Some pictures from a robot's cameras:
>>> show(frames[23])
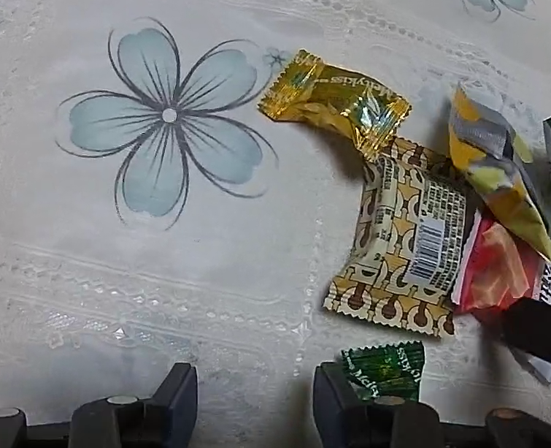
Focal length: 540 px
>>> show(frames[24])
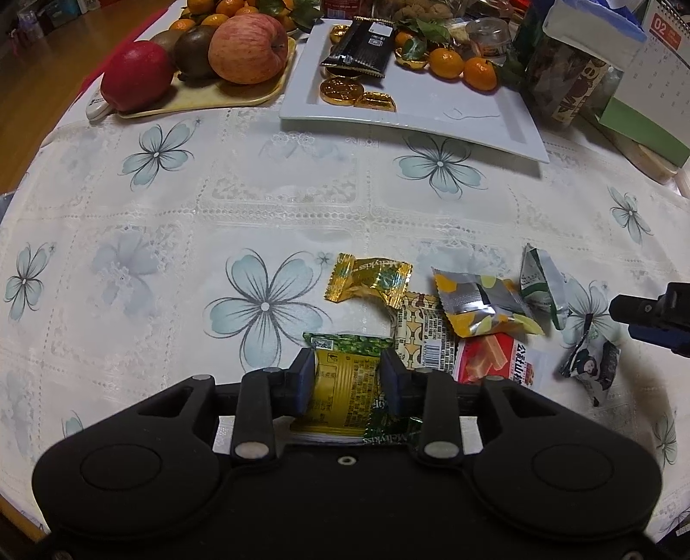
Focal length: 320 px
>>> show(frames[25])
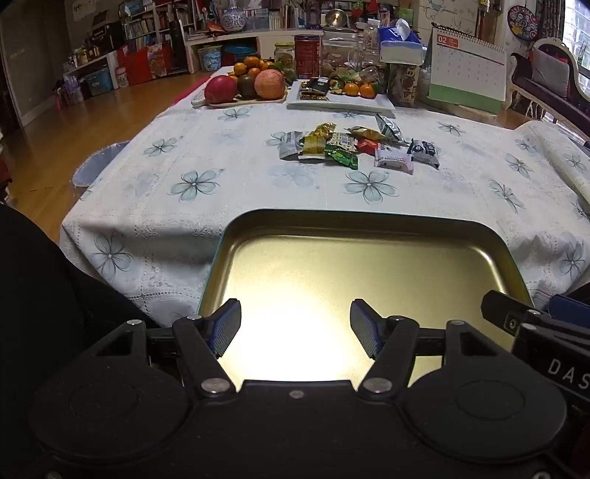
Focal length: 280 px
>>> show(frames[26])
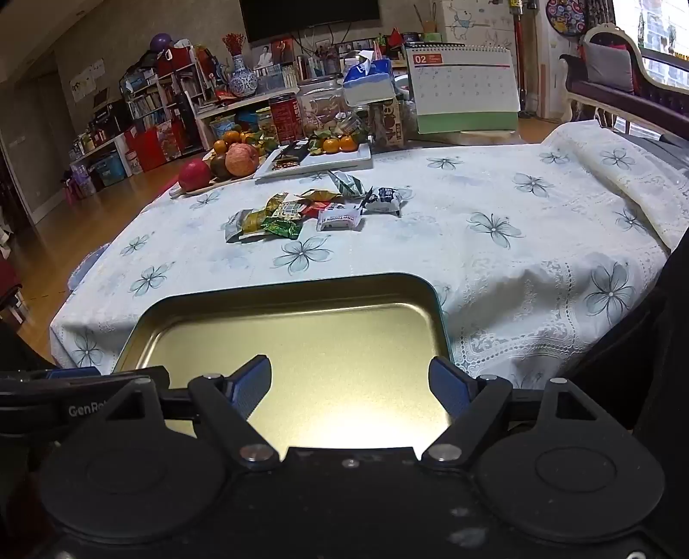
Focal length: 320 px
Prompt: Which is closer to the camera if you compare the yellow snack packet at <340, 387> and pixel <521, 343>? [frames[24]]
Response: the yellow snack packet at <340, 387>

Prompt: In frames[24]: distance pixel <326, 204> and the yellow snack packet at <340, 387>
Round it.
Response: approx. 13 centimetres

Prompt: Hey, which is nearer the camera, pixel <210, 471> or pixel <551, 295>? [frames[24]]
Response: pixel <210, 471>

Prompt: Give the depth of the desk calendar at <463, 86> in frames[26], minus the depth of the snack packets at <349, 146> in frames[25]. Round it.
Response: 17 centimetres

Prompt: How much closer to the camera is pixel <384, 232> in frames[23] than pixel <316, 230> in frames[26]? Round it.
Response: 26 centimetres

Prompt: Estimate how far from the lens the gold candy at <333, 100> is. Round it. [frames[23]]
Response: approx. 19 centimetres

